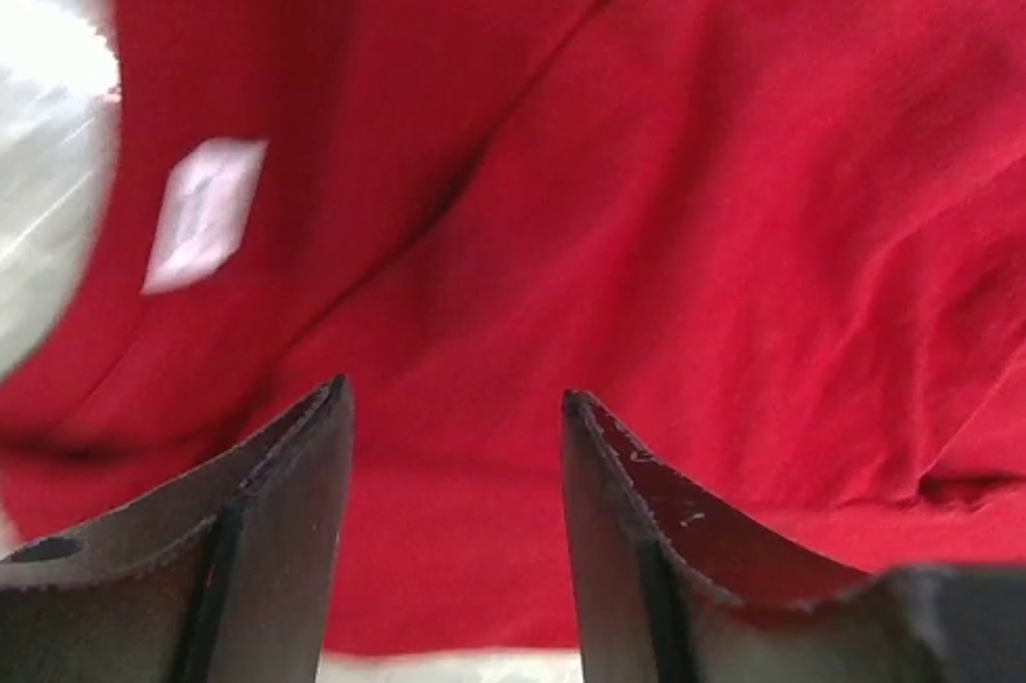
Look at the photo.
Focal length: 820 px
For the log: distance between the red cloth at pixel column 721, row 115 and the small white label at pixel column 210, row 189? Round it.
4 inches

